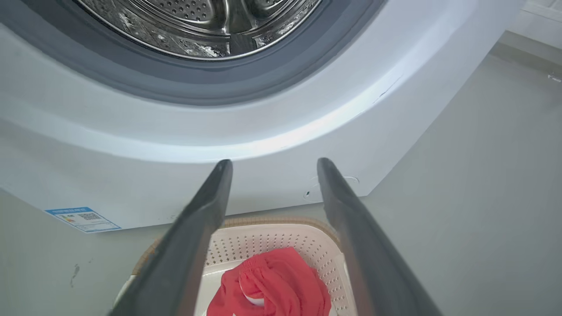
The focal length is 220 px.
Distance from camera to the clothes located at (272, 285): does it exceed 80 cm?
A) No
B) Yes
A

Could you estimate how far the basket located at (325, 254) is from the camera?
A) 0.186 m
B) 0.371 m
B

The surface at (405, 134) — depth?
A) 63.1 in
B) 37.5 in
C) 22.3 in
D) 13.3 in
D

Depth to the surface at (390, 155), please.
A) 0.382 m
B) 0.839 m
A

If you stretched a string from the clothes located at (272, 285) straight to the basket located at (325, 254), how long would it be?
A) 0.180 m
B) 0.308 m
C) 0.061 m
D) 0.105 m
D

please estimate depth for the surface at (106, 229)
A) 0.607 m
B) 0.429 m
B

